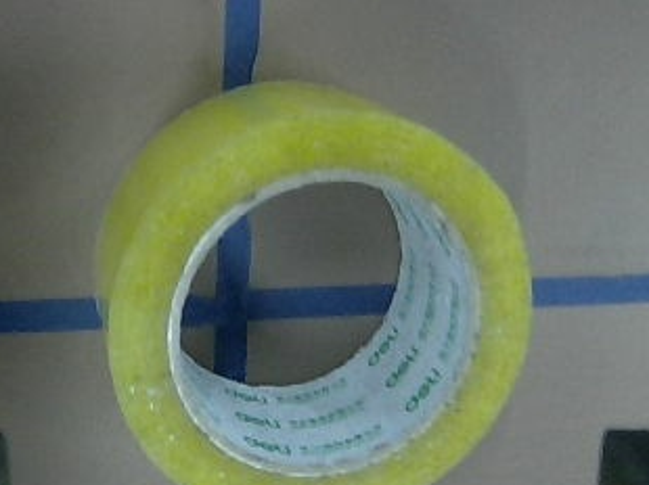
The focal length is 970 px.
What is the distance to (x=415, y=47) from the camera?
0.26 metres

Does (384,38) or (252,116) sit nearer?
(252,116)

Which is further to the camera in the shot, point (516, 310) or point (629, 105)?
point (629, 105)

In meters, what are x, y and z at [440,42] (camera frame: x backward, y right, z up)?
(-0.264, 0.031, 0.054)

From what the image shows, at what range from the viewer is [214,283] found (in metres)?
0.26

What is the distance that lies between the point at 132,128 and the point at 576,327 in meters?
0.14

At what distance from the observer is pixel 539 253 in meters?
0.29

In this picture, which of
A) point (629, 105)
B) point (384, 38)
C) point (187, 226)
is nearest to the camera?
point (187, 226)

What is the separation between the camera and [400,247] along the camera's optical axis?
27.6 cm

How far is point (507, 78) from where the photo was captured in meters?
0.27

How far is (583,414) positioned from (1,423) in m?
0.17

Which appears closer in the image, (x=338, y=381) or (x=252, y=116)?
(x=252, y=116)

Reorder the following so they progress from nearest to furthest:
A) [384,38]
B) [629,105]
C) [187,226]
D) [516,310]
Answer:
[187,226]
[516,310]
[384,38]
[629,105]

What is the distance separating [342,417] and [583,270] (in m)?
0.09

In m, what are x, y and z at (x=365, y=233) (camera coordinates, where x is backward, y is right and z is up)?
(-0.272, 0.011, 0.003)

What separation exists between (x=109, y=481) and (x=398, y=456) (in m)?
0.08

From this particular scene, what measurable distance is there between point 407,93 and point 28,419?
5.35 inches

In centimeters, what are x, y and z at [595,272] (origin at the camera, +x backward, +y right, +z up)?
(-29.5, 7.9, -0.9)

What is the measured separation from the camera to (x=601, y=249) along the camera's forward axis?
0.963ft

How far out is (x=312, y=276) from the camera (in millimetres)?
271

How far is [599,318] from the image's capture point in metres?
0.30

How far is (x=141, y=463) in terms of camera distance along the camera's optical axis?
0.27 m

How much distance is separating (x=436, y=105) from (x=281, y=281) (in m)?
0.06
